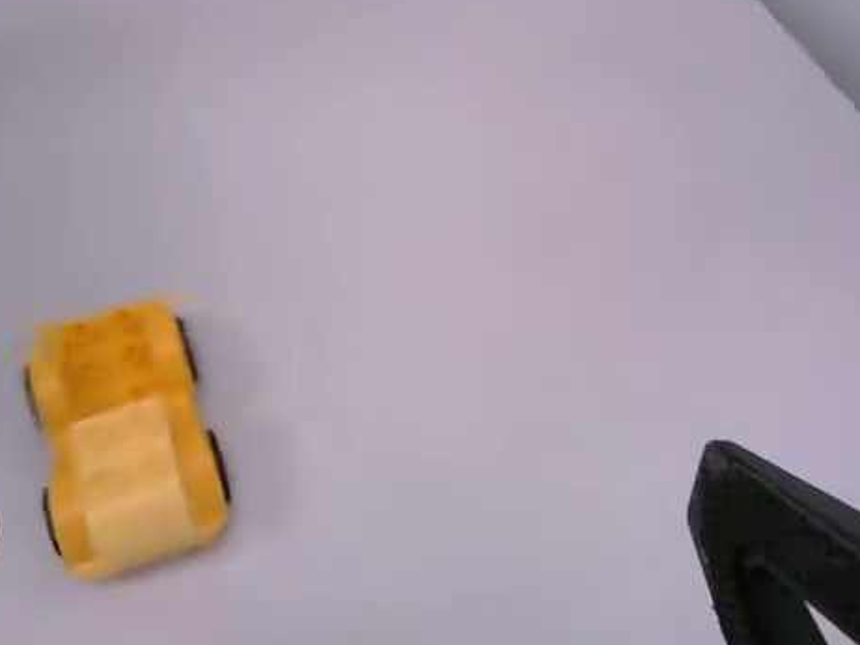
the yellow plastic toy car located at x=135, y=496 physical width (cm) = 5.2
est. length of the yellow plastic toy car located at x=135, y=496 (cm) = 9.2
